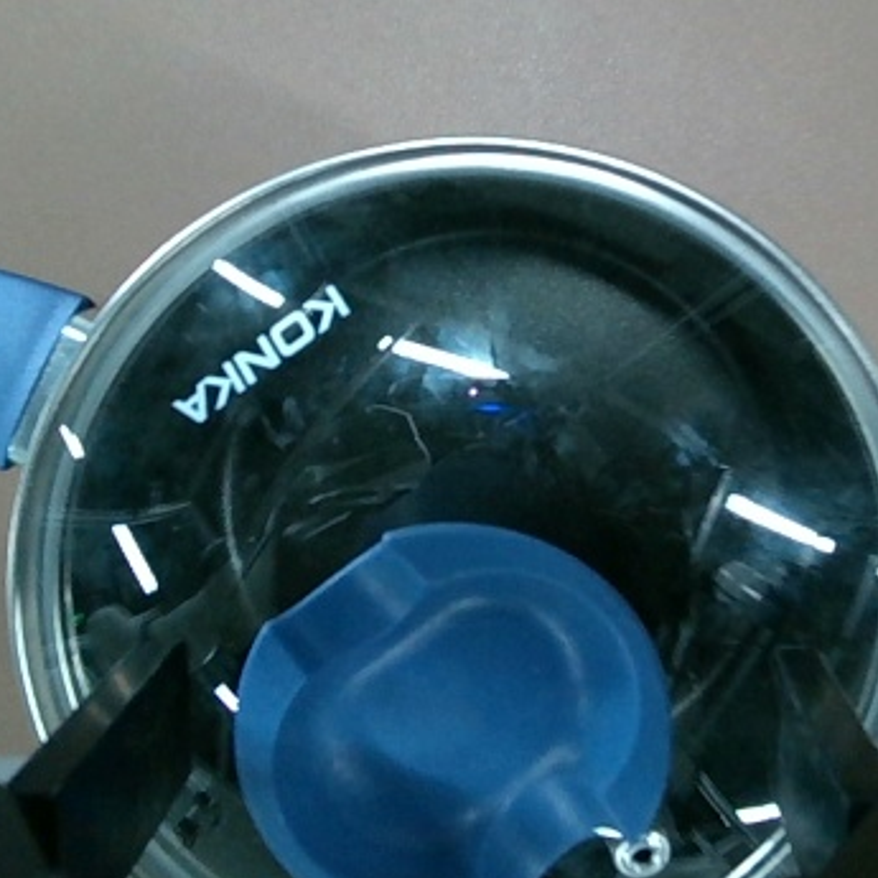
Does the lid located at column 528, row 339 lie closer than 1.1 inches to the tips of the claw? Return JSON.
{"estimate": false}
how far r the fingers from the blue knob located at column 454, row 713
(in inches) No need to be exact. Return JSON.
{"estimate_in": 1}
